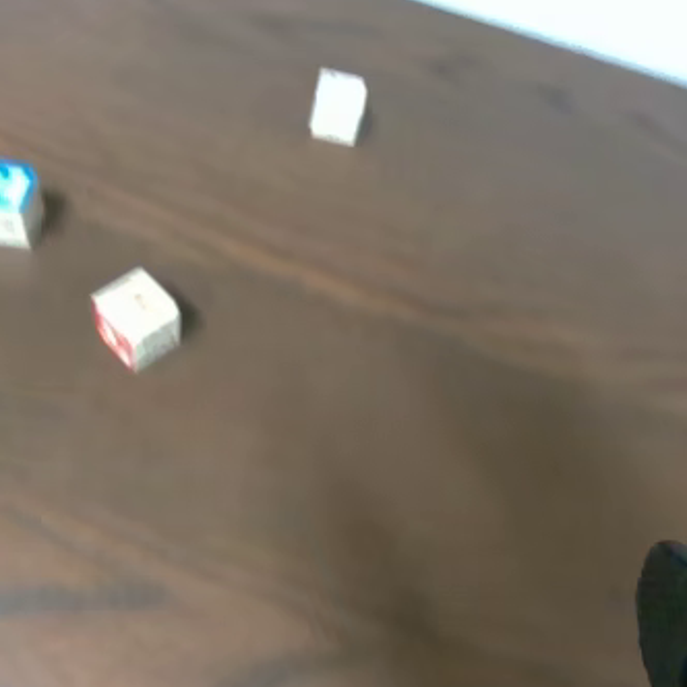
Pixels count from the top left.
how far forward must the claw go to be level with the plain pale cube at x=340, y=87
40.6 cm

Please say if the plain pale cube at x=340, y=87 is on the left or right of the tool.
right

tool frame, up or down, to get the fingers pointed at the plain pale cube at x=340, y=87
up

